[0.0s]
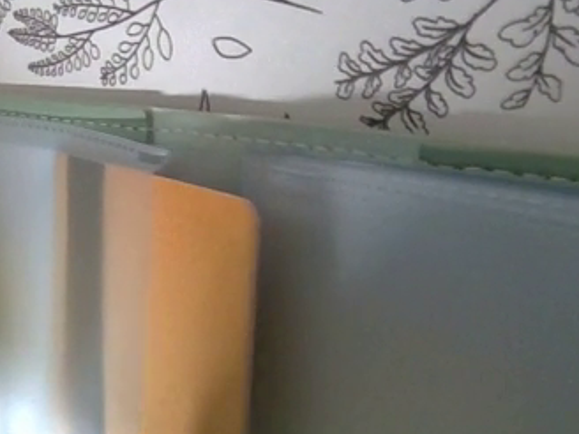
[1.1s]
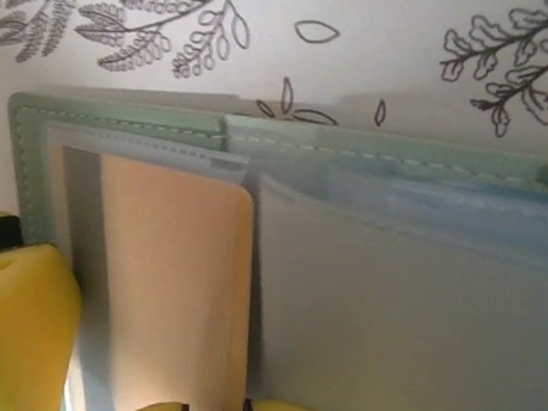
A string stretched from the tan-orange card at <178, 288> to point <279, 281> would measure 2 centimetres.
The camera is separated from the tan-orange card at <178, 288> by 10 centimetres.
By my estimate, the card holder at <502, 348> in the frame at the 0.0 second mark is 9 centimetres from the camera.
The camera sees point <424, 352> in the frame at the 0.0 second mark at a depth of 9 centimetres.
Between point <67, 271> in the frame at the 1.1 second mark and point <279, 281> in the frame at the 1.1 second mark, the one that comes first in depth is point <279, 281> in the frame at the 1.1 second mark.
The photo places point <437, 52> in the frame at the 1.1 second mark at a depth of 7 centimetres.
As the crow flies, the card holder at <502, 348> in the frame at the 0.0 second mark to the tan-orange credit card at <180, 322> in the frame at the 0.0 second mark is 4 centimetres.
